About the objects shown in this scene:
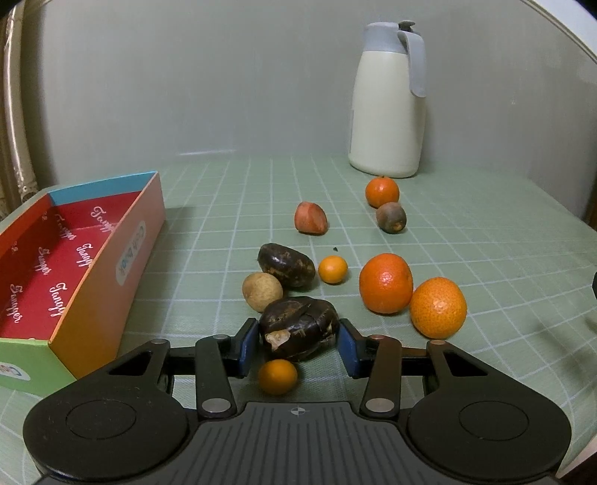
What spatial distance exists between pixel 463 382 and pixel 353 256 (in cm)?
18.3

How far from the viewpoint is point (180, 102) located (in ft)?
1.481

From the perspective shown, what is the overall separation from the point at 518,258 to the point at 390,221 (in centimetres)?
16.4

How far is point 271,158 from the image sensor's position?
1.629ft

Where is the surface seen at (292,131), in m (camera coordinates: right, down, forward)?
(-0.010, -0.244, 0.503)

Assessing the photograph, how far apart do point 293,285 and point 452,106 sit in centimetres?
55.5

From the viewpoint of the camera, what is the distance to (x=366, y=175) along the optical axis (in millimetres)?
429

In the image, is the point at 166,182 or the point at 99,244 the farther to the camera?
the point at 166,182

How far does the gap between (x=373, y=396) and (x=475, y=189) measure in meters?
0.492

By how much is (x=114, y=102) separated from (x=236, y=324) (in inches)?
22.34

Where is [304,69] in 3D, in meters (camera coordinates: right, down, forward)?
(0.012, -0.351, 0.435)

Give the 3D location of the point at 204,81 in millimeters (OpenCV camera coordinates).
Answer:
(-178, -335, 435)

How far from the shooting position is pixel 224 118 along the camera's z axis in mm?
480

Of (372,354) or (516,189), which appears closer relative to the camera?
(372,354)

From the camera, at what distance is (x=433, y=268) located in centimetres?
22.9

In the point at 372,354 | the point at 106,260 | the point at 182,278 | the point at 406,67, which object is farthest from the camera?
the point at 406,67

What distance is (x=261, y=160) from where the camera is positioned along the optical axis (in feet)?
1.603

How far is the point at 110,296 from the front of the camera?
5.75 inches

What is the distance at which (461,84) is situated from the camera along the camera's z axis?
0.438 meters

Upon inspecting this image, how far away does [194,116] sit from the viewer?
47.0 centimetres

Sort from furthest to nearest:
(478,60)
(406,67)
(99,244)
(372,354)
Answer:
(478,60) > (406,67) > (99,244) > (372,354)

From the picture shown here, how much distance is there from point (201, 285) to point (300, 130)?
408 mm

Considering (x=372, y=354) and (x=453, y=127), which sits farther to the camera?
(x=453, y=127)
